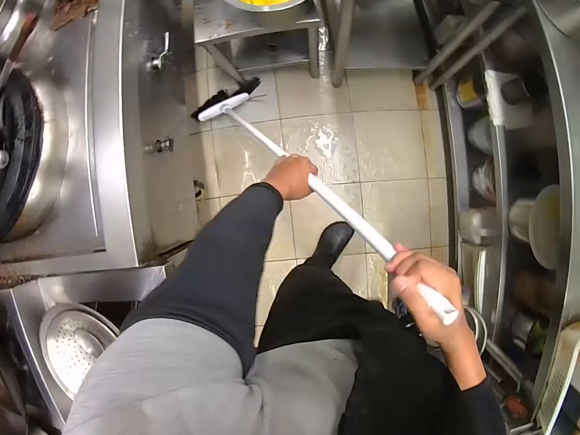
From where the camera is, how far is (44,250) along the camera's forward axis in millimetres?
677

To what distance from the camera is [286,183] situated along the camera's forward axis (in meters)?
0.57

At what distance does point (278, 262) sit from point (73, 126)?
38.38 inches

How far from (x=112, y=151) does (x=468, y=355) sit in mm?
711

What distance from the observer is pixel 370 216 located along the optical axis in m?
1.35

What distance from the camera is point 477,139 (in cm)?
104.6

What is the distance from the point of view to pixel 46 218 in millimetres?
658

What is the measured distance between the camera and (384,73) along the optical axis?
128.0 cm

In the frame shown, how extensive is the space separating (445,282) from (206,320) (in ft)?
0.90

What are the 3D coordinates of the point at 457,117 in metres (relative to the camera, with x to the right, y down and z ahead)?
(0.664, -0.412, 1.113)

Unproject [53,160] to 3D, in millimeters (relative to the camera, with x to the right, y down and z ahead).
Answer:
(-573, -157, 620)

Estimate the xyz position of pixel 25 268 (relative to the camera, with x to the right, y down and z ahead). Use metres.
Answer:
(-0.713, 0.114, 0.635)

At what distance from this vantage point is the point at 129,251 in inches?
23.05

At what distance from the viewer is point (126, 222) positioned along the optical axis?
58.2cm

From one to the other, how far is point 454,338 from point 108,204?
25.59 inches

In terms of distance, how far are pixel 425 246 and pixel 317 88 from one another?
0.83m

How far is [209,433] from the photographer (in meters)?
0.12
